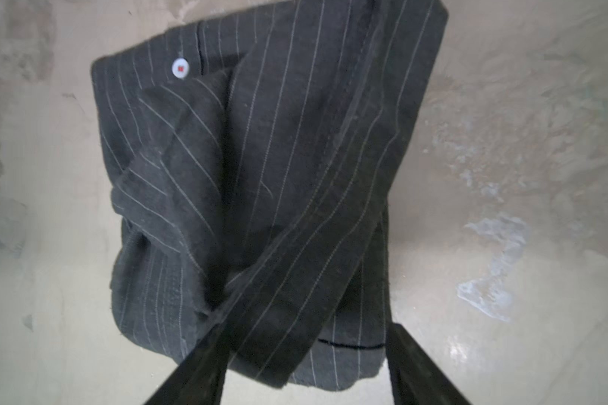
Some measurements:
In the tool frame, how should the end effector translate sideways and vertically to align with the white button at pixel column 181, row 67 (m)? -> You'd move 0.078 metres left and 0.086 metres up.
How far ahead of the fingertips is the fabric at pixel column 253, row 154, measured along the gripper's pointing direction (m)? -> 0.072 metres along the approach axis.
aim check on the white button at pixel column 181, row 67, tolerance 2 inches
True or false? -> False
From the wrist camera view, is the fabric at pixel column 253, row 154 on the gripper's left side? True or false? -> True
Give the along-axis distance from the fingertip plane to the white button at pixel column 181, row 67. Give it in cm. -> Roughly 11.9 centimetres.
